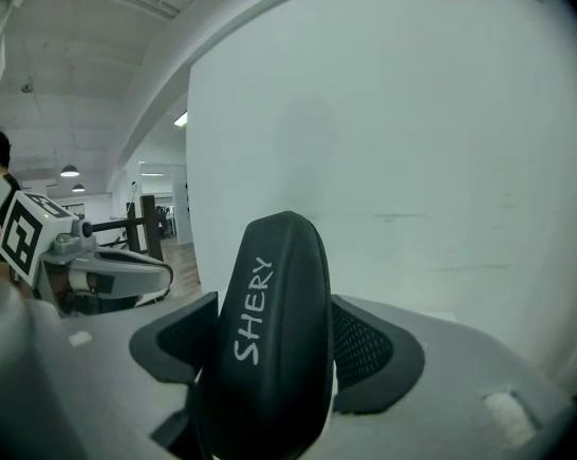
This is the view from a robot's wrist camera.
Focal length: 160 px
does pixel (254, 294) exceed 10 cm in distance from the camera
no
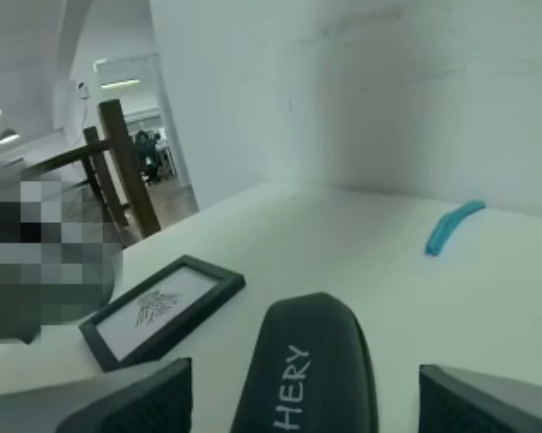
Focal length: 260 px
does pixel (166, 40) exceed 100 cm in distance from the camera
no
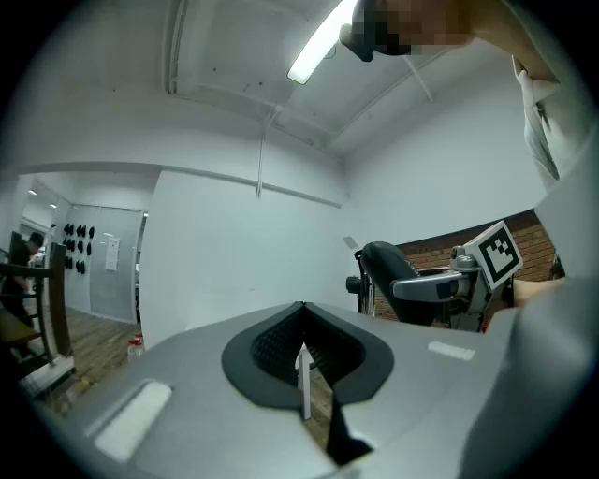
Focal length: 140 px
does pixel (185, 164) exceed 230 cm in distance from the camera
no
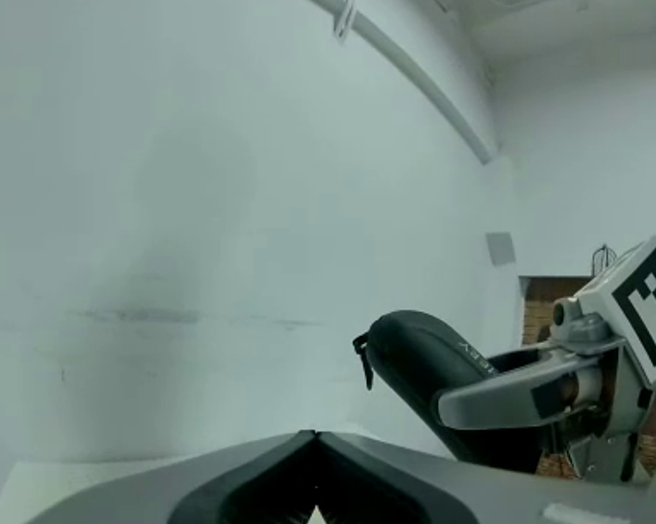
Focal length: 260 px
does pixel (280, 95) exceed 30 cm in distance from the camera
yes
